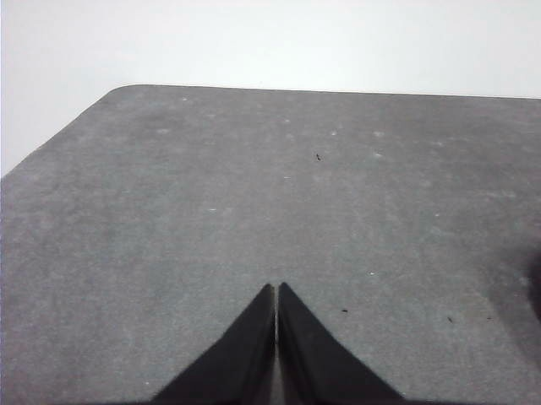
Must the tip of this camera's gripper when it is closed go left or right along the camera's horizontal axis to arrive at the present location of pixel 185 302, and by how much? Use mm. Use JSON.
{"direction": "left", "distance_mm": 66}

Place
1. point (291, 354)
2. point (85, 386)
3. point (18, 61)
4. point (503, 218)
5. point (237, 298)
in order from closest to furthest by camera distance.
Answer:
point (291, 354) → point (85, 386) → point (237, 298) → point (503, 218) → point (18, 61)

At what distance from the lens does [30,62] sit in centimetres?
67.2

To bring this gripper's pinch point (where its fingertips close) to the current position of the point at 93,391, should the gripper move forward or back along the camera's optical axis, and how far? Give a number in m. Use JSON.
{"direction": "forward", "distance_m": 0.093}

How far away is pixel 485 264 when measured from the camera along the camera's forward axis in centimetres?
31.8

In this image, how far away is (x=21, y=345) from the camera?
0.239m

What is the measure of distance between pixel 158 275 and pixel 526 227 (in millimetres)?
336

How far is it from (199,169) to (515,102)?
584 mm

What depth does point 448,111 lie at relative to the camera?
25.02 inches

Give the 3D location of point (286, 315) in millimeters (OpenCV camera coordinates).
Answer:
(3, 29, 99)

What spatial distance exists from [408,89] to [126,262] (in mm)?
597

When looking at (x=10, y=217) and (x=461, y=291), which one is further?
(x=10, y=217)

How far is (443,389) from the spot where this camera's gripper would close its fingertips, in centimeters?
16.0

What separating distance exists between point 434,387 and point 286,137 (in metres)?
0.371

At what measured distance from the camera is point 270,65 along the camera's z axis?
0.682m

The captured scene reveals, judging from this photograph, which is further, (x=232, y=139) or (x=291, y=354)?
(x=232, y=139)

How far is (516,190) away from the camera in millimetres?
424

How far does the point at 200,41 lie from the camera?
0.660 metres

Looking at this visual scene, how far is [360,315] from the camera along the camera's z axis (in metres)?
0.268

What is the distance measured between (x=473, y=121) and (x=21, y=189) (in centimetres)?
61.4

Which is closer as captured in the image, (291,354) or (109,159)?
(291,354)

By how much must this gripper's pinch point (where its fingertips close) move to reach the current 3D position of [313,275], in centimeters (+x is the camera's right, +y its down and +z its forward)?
(2.7, 2.7, 17.7)

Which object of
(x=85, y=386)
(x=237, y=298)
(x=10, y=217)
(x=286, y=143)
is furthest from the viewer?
(x=286, y=143)

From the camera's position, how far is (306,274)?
30.1 centimetres

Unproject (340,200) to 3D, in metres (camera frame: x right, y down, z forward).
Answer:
(0.065, -0.003, 0.396)

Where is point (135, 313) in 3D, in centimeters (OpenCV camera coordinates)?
(-9.7, 7.6, 26.4)

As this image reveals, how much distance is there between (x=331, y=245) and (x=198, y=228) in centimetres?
12.1
